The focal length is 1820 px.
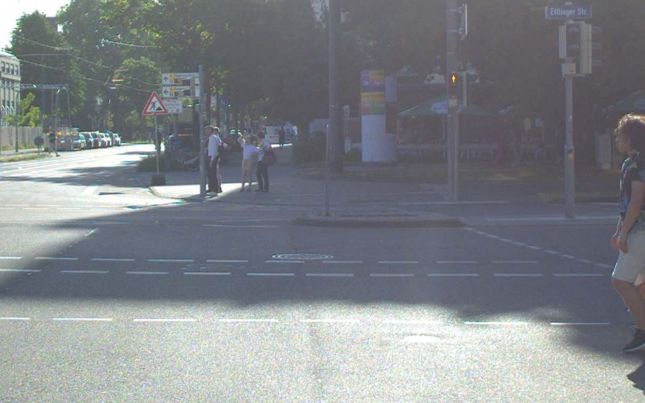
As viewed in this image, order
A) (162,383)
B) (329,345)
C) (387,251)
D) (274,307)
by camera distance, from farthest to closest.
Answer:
(387,251) > (274,307) > (329,345) > (162,383)

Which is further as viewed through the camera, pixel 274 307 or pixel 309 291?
pixel 309 291

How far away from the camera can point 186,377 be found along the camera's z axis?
480 inches

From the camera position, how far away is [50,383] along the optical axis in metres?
11.8

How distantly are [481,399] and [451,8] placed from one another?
41.6 meters

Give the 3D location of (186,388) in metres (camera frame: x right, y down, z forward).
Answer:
(-0.86, 1.17, 11.54)

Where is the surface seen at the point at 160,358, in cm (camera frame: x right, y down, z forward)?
(-116, 112, 1306)

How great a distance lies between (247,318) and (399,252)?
8.20 metres

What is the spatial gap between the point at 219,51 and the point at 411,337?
212 ft

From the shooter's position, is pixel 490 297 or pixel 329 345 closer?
pixel 329 345

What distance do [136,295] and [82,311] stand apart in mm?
1855

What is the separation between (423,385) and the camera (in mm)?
11844

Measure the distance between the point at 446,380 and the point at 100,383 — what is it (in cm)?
227

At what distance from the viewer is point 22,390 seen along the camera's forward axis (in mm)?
11401

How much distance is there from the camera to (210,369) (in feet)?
41.0

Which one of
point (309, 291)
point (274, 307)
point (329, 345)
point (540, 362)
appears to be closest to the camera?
point (540, 362)

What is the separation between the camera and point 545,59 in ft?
171

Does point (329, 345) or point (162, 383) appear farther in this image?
point (329, 345)

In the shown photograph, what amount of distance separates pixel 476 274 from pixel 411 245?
14.5ft

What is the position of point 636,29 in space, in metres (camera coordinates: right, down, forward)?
(7.94, -4.32, 46.11)

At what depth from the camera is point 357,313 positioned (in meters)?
16.5

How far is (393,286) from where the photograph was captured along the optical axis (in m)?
19.4

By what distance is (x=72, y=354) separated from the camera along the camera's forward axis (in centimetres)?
1325
